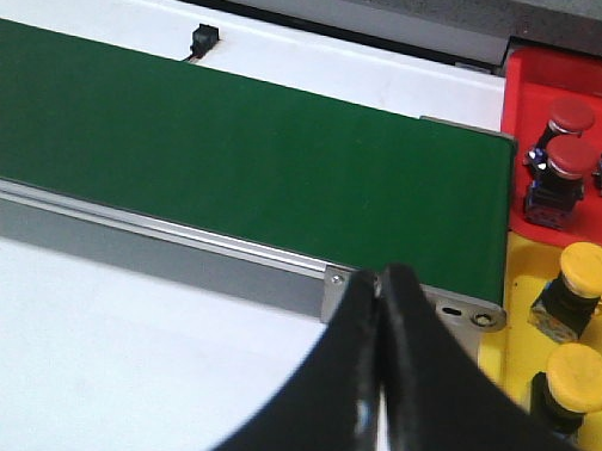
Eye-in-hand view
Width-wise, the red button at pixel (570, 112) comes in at 0.035 m.
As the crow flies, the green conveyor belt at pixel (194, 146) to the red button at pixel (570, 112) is 0.291 m.
